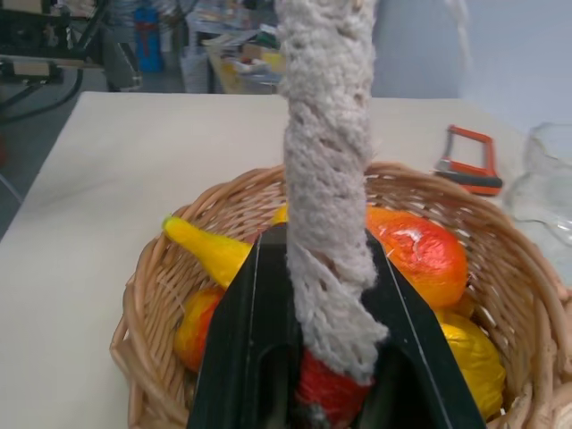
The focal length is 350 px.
Tell me the distance between the camera and the surface at (315, 67). Approximately 6.0 centimeters.
Assess if the surface at (273, 298) is at a larger distance from the camera than the surface at (449, 200). No.
If you measured straight from the surface at (143, 261) to the surface at (219, 201) with a ruler, what would you get? Approximately 6.1 centimeters.
